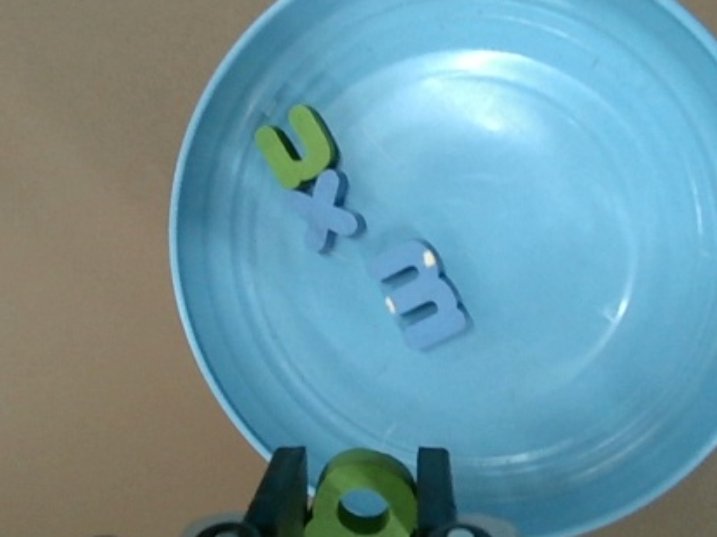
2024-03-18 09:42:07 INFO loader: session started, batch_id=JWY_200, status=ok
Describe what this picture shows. A gripper holds a green piece with a round hole beside a round blue dish containing a green u, a blue x and a blue m on a brown surface.
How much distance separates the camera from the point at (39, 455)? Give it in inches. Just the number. 12.2
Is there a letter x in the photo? Yes, there is a letter x.
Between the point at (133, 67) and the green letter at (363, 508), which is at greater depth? point at (133, 67)
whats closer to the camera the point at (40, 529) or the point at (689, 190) point at (689, 190)
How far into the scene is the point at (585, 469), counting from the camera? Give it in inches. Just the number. 8.9
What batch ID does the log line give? JWY_200
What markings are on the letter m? Small pale spots
